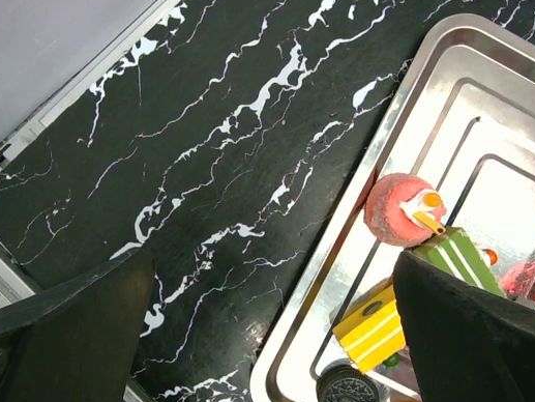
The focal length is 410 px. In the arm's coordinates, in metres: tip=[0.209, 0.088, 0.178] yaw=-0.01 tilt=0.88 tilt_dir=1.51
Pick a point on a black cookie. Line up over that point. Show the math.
Black cookie: pixel (349, 398)
Spot straight below the gripper: (263, 236)
Error right in the image ~ 0.063 m
Error up in the image ~ -0.120 m
Image right, in the arm's axes = (cos(yaw), sin(yaw)) = (cos(-0.01), sin(-0.01)) = (1.000, -0.010)
Image up, in the arm's axes = (-sin(yaw), cos(yaw)) = (0.010, 1.000)
Move = error right * image right + error up * image up = 0.063 * (1.000, -0.010) + (-0.120) * (0.010, 1.000) = (0.062, -0.121) m
Goal = tip + move = (0.209, 0.088) + (0.062, -0.121) = (0.271, -0.033) m
Distance to move = sqrt(0.062**2 + (-0.121)**2) = 0.136 m
Lined up already (within 0.02 m)? 0.136 >= 0.02, so no
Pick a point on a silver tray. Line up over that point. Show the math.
Silver tray: pixel (492, 118)
Spot straight below the gripper: (263, 236)
Error right in the image ~ 0.180 m
Error up in the image ~ 0.093 m
Image right, in the arm's axes = (cos(yaw), sin(yaw)) = (cos(-0.01), sin(-0.01)) = (1.000, -0.010)
Image up, in the arm's axes = (-sin(yaw), cos(yaw)) = (0.010, 1.000)
Move = error right * image right + error up * image up = 0.180 * (1.000, -0.010) + 0.093 * (0.010, 1.000) = (0.181, 0.091) m
Goal = tip + move = (0.209, 0.088) + (0.181, 0.091) = (0.390, 0.179) m
Distance to move = sqrt(0.181**2 + 0.091**2) = 0.203 m
Lined up already (within 0.02 m)? 0.203 >= 0.02, so no
